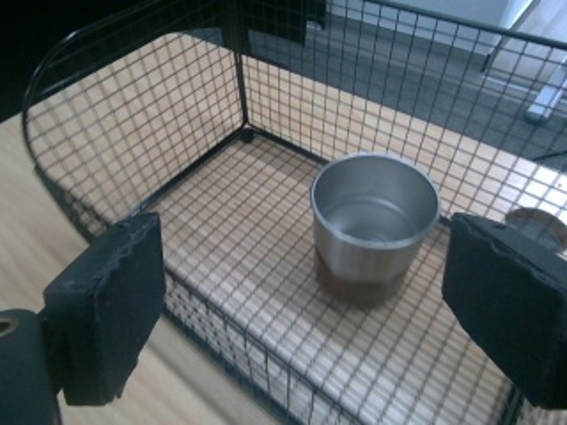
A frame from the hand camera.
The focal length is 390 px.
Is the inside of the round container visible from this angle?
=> Yes, you can see down into it.
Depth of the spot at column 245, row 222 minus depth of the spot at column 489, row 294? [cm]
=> Measured from the camera, the spot at column 245, row 222 sits behind the spot at column 489, row 294 by 26.1 cm.
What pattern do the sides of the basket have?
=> The sides have a grid pattern of thin, dark wires.
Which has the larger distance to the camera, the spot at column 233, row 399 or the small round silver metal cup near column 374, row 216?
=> Of the spot at column 233, row 399 and the small round silver metal cup near column 374, row 216, the one sitting further away is the small round silver metal cup near column 374, row 216.
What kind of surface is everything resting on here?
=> Everything rests on a light, wood-look surface.
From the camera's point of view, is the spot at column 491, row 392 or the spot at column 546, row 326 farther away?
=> When the spot at column 546, row 326 and the spot at column 491, row 392 are compared by camera distance, the farther is the spot at column 491, row 392.
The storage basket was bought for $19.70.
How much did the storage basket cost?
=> $19.70
